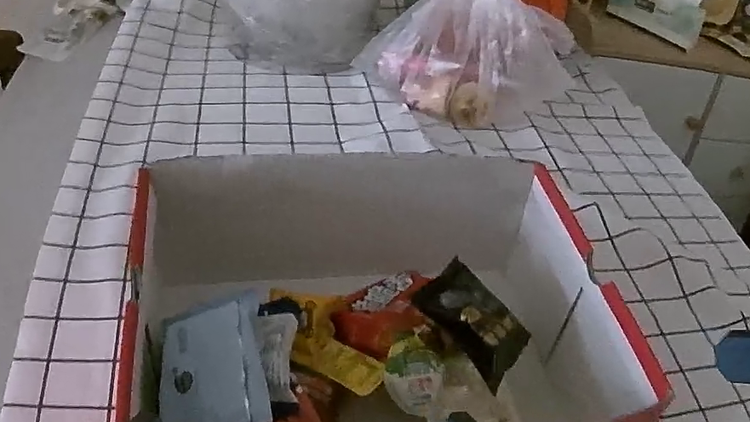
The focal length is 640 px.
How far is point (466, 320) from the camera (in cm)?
36.8
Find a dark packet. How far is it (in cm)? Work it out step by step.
Location: (460, 302)
Edge pixels: (435, 277), (512, 365)
Size in pixels = √((512 - 435)² + (365 - 277)²) = 117 px
Real size ≈ 7.2 cm
Distance = focal length · real size / size in pixels = 640 · 7.2 / 117 = 39.4 cm
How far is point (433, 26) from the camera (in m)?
0.641
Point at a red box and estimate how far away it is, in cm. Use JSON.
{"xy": [294, 222], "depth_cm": 45.2}
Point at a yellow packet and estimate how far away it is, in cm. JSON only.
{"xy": [317, 349], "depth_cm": 40.1}
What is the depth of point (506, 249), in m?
0.492
